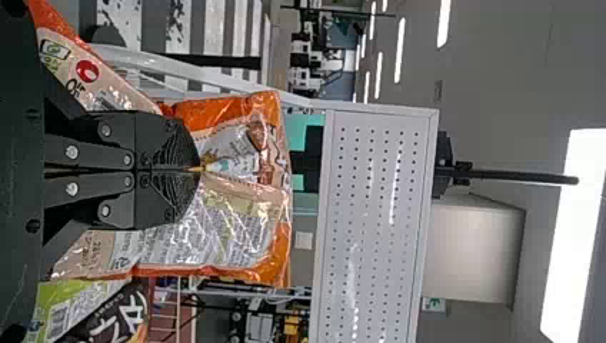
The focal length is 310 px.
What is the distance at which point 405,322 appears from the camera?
22.20 inches
